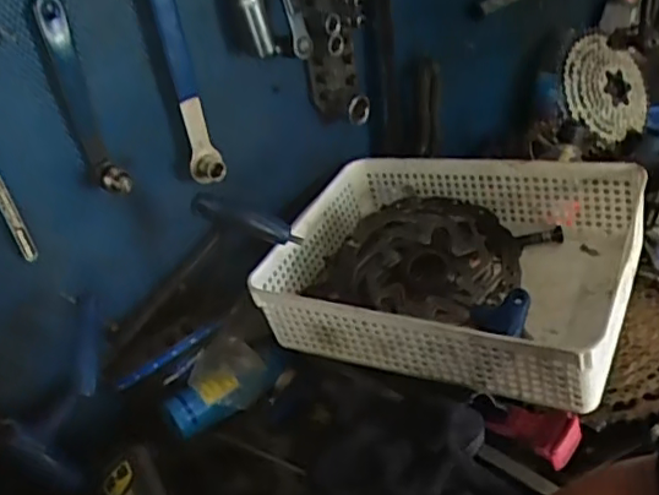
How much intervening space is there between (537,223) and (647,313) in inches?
5.78

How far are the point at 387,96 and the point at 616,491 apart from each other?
21.82 inches

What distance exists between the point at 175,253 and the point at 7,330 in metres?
0.17

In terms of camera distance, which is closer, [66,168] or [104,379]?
[66,168]

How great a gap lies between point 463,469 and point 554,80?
687mm

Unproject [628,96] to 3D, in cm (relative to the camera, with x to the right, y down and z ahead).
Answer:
(44.9, -22.7, 103.4)

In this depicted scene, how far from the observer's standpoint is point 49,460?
611 millimetres

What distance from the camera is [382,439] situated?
570 millimetres

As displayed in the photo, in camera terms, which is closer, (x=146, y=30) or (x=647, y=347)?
(x=146, y=30)

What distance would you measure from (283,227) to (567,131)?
1.162ft

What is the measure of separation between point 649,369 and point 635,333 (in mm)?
38

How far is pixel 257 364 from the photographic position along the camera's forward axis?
72.4 cm

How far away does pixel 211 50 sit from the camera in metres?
0.62

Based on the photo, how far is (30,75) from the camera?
511mm

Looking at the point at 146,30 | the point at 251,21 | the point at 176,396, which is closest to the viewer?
the point at 146,30

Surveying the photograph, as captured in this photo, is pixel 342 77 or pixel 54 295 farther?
pixel 342 77

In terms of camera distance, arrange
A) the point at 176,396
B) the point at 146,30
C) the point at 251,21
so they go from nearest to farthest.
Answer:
the point at 146,30 → the point at 251,21 → the point at 176,396

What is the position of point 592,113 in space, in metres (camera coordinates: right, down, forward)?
(0.388, -0.198, 1.019)

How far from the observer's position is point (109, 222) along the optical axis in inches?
24.25

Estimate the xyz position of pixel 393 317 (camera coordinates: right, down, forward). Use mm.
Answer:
(53, 58, 579)

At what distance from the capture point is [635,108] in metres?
1.05

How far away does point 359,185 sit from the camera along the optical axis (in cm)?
81.9

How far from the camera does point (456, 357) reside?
0.58 metres
